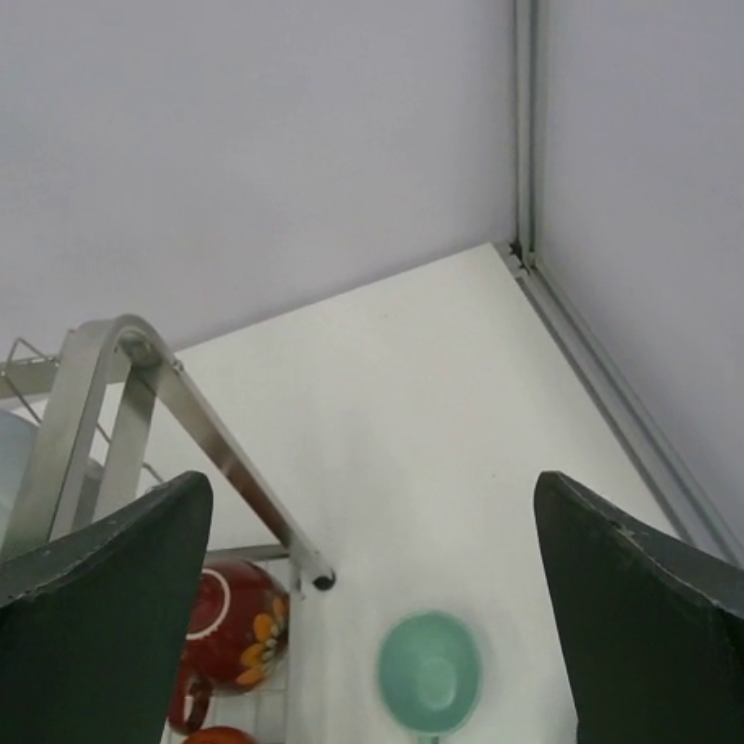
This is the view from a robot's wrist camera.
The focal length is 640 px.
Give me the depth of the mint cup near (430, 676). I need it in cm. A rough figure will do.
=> 55 centimeters
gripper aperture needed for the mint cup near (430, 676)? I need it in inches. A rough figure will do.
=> 3 inches
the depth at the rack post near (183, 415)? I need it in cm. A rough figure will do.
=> 38 centimeters
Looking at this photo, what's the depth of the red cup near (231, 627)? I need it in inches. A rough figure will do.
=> 20 inches
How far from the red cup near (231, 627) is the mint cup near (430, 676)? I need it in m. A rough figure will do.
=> 0.18 meters
